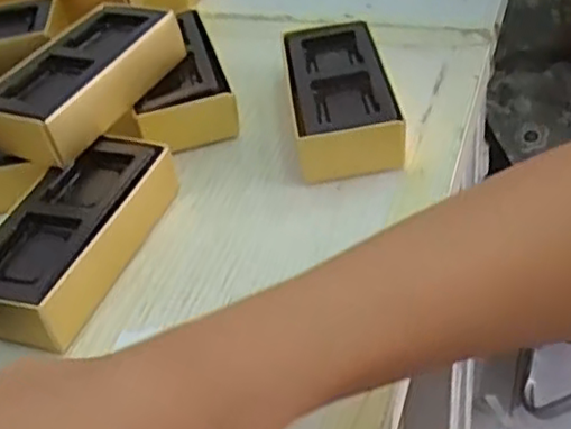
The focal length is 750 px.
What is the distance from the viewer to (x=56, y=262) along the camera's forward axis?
353mm

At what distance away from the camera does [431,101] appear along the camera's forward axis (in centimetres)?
44.2

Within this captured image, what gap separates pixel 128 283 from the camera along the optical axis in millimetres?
366

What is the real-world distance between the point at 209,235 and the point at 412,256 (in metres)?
0.185

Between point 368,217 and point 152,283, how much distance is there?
0.369ft

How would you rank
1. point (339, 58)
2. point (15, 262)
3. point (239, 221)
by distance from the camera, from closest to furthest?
point (15, 262) → point (239, 221) → point (339, 58)

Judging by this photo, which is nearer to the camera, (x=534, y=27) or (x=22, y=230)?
(x=22, y=230)

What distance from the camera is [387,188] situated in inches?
15.55

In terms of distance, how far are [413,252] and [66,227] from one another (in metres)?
0.202

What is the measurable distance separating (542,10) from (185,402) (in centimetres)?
83.7

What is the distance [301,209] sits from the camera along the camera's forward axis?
0.396 meters

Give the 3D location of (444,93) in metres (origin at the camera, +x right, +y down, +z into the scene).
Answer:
(0.096, -0.073, 0.448)

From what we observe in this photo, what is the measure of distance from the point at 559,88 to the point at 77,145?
1.741 ft

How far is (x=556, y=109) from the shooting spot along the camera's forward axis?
28.51 inches

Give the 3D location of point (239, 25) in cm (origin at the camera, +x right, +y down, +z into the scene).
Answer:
(-3.4, -14.0, 55.2)

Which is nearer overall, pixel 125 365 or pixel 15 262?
pixel 125 365

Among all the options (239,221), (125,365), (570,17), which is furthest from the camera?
(570,17)

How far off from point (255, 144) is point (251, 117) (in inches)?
1.27

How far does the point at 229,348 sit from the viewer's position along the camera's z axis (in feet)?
0.611

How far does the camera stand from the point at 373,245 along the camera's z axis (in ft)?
0.739

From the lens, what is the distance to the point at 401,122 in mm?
380

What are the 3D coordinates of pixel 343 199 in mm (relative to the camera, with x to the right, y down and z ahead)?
(31, -8, 396)

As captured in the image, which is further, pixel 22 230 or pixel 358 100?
pixel 358 100
